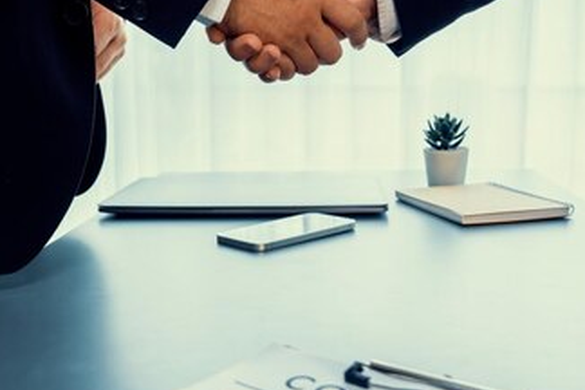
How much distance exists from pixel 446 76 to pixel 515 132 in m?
0.22

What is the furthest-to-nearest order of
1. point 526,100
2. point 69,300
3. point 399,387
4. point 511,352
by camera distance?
point 526,100, point 69,300, point 511,352, point 399,387

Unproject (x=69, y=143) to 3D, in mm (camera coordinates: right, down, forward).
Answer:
(-217, -50, 800)

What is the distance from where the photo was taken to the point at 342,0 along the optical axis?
3.74 feet

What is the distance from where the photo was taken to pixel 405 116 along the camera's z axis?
2.11 m

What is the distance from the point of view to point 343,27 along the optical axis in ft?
3.76

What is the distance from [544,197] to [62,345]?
2.33ft

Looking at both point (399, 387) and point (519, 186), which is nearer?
point (399, 387)

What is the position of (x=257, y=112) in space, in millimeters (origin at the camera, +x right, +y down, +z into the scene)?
(-91, -209, 2132)

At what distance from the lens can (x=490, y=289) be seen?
662 mm

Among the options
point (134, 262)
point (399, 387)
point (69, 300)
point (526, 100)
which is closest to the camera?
point (399, 387)

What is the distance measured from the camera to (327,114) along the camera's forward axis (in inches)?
83.5

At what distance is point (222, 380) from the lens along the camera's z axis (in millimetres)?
434

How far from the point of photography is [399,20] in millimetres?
1162

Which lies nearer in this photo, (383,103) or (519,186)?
(519,186)

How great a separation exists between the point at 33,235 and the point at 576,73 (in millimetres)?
1648

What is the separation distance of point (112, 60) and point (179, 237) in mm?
327

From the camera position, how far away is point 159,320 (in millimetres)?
574

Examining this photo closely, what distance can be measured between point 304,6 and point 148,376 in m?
0.74

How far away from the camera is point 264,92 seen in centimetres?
213

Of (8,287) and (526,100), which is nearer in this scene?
(8,287)

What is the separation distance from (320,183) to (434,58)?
106 centimetres

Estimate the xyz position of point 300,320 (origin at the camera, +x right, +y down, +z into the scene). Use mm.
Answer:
(5, 86, 581)
